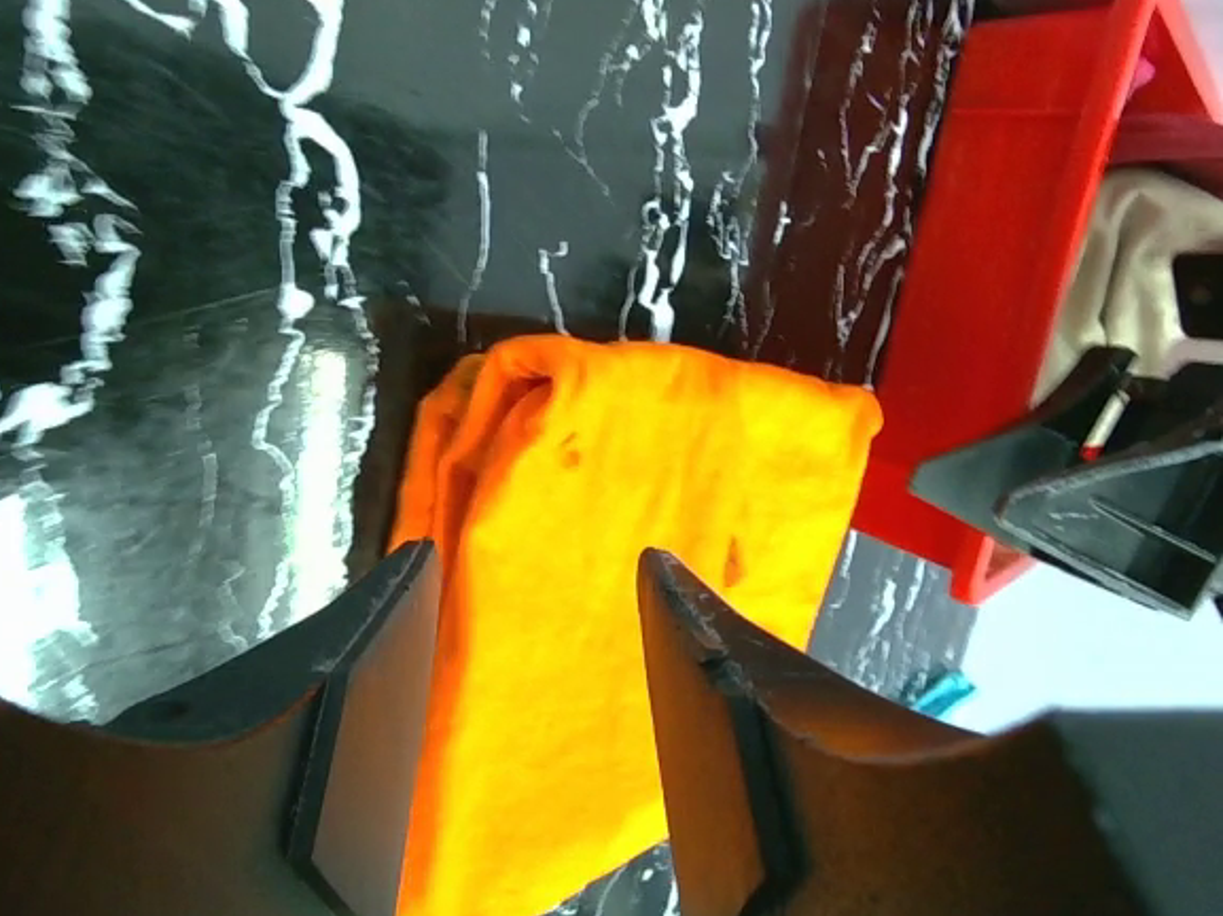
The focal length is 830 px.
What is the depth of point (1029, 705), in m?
0.80
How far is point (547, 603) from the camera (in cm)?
23.5
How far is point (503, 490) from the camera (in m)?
0.21
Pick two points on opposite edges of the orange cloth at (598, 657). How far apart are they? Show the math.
Physical span: about 18.9 cm
Opposite edges: (546, 907), (663, 347)
Span in pixels = sqrt((663 - 546)^2 + (907 - 347)^2) = 572 px
